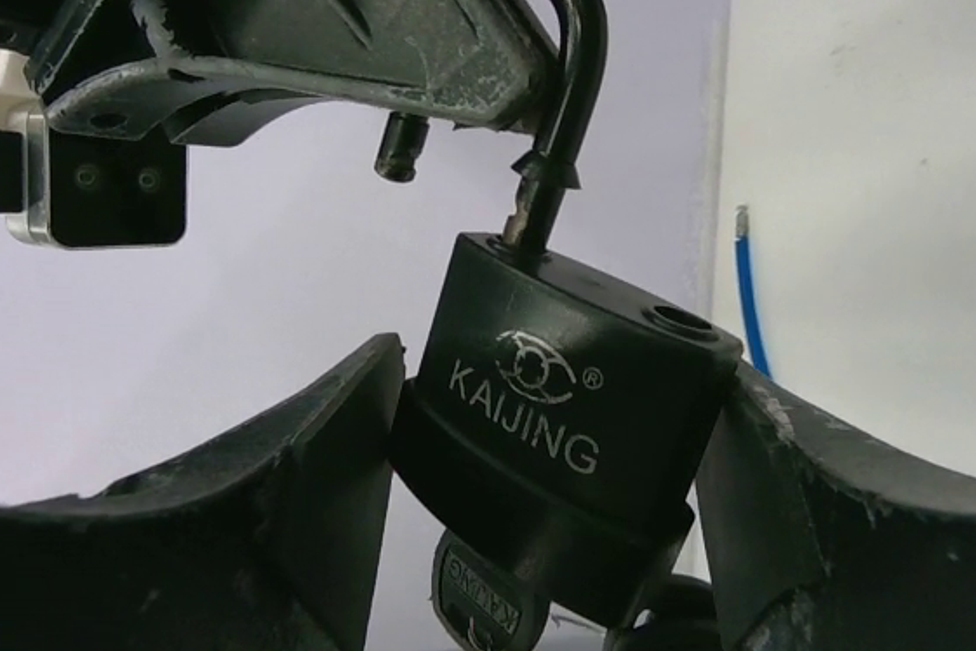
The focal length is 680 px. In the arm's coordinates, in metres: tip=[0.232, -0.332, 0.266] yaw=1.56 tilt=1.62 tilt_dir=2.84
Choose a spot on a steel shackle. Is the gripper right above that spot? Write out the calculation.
Steel shackle: pixel (580, 14)
Going straight down, the gripper lands: right of the picture
Gap right in the picture ~ 0.069 m, ignoring height (the point only appears left of the landing spot because of the viewpoint)
Gap up in the picture ~ 0.006 m
Picture right, in the arm's axes = (cos(yaw), sin(yaw)) = (cos(1.56), sin(1.56)) = (0.011, 1.000)
Picture up, in the arm's axes = (-sin(yaw), cos(yaw)) = (-1.000, 0.011)
Move = gap right * picture right + gap up * picture up = 0.069 * (0.011, 1.000) + 0.006 * (-1.000, 0.011) = (-0.005, 0.069) m
New position = tip + move = (0.232, -0.332) + (-0.005, 0.069) = (0.227, -0.263) m
Length of the move = sqrt((-0.005)**2 + 0.069**2) = 0.069 m
Lined up (within 0.02 m)? 0.069 >= 0.02, so no
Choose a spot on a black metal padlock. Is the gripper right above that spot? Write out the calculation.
Black metal padlock: pixel (571, 423)
Going straight down, the gripper lands: right of the picture
Gap right in the picture ~ 0.017 m, ignoring height (the point only appears left of the landing spot because of the viewpoint)
Gap up in the picture ~ -0.039 m
Picture right, in the arm's axes = (cos(yaw), sin(yaw)) = (cos(1.56), sin(1.56)) = (0.011, 1.000)
Picture up, in the arm's axes = (-sin(yaw), cos(yaw)) = (-1.000, 0.011)
Move = gap right * picture right + gap up * picture up = 0.017 * (0.011, 1.000) + (-0.039) * (-1.000, 0.011) = (0.039, 0.017) m
New position = tip + move = (0.232, -0.332) + (0.039, 0.017) = (0.271, -0.315) m
Length of the move = sqrt(0.039**2 + 0.017**2) = 0.043 m
Lined up (within 0.02 m)? 0.043 >= 0.02, so no
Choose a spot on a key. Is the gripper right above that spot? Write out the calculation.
Key: pixel (484, 597)
Going straight down, the gripper lands: right of the picture
Gap right in the picture ~ -0.021 m
Gap up in the picture ~ -0.047 m
Picture right, in the arm's axes = (cos(yaw), sin(yaw)) = (cos(1.56), sin(1.56)) = (0.011, 1.000)
Picture up, in the arm's axes = (-sin(yaw), cos(yaw)) = (-1.000, 0.011)
Move = gap right * picture right + gap up * picture up = -0.021 * (0.011, 1.000) + (-0.047) * (-1.000, 0.011) = (0.047, -0.022) m
New position = tip + move = (0.232, -0.332) + (0.047, -0.022) = (0.279, -0.354) m
Length of the move = sqrt(0.047**2 + (-0.022)**2) = 0.052 m
Lined up (within 0.02 m)? 0.052 >= 0.02, so no
